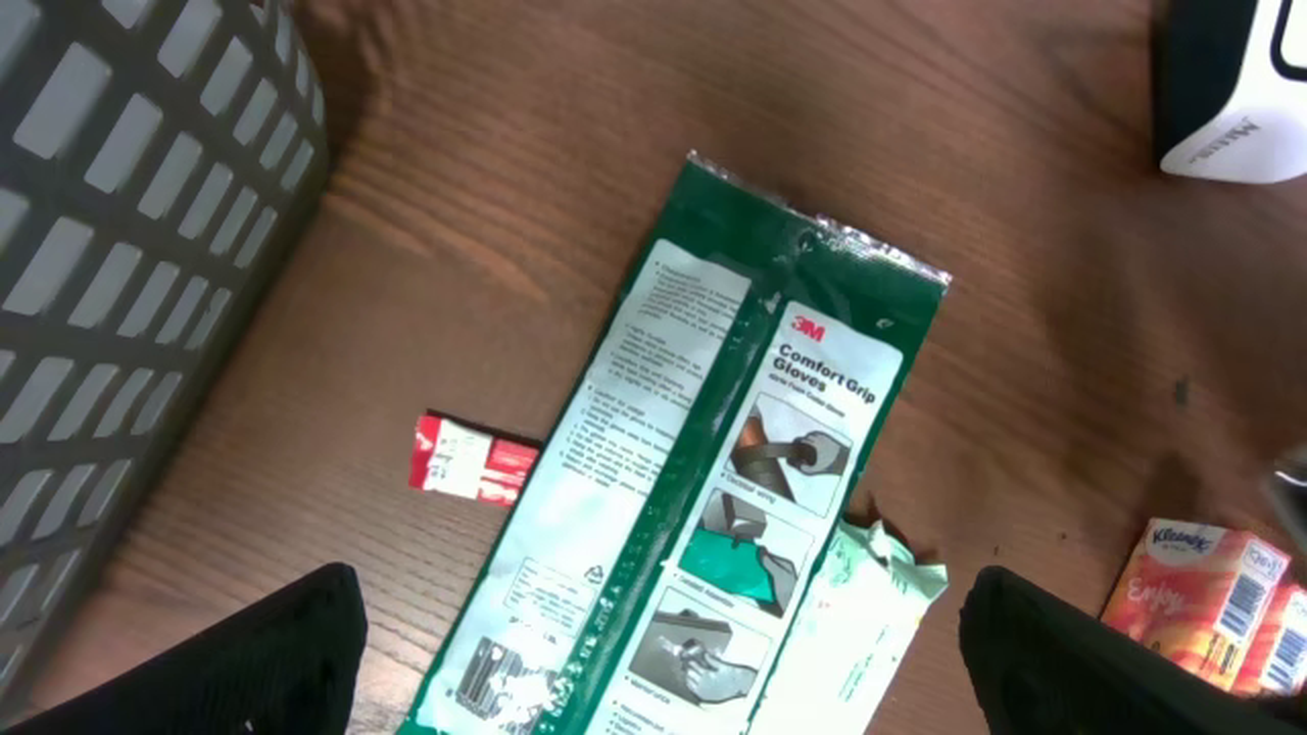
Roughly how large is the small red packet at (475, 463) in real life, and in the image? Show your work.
Actual size ≈ 5.3 cm
Edges: (413, 448), (526, 476)
Apparent size = √((526 - 413)² + (476 - 448)²) = 116 px
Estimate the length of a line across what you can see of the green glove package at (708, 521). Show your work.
Actual size ≈ 13.6 cm
Edges: (549, 441), (823, 579)
Apparent size = √((823 - 549)² + (579 - 441)²) = 307 px
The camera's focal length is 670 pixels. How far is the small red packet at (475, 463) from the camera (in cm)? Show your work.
Distance = focal length × actual size / apparent size = 670 × 5.3 / 116 = 30.6 cm
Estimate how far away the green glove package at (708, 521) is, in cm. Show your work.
Distance = focal length × actual size / apparent size = 670 × 13.6 / 307 = 29.7 cm
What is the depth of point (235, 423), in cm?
29.9
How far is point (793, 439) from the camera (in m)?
0.297
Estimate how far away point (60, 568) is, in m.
0.238
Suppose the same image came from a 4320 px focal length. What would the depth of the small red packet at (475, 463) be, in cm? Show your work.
Distance = focal length × actual size / apparent size = 4320 × 5.3 / 116 = 197.4 cm
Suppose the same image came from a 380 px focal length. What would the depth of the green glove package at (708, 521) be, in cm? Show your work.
Distance = focal length × actual size / apparent size = 380 × 13.6 / 307 = 16.8 cm
